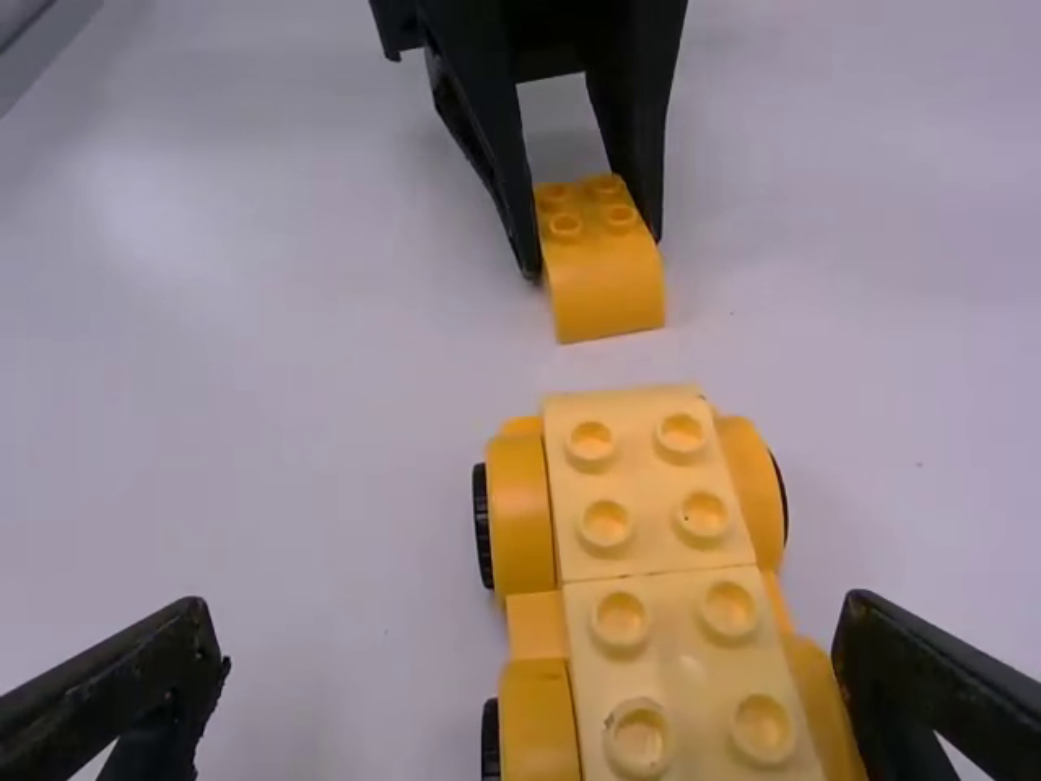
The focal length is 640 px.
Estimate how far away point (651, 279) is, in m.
0.18
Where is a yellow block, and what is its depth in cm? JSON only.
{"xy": [602, 259], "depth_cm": 17.9}
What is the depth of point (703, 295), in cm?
19.6
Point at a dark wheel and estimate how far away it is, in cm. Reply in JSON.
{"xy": [482, 536], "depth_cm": 12.2}
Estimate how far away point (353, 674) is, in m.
0.13
